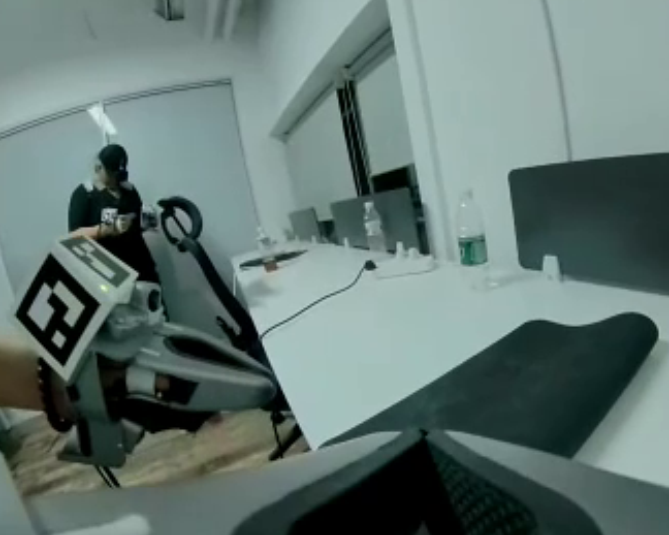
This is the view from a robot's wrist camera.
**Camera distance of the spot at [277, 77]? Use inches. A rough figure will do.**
90 in

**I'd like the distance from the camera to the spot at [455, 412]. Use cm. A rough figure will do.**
30 cm

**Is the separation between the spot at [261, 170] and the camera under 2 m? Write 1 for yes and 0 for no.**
0

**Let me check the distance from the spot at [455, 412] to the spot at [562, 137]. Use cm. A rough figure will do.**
64 cm

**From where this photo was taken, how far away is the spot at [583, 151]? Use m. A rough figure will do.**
0.51 m

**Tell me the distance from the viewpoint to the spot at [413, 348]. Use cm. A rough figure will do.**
48 cm

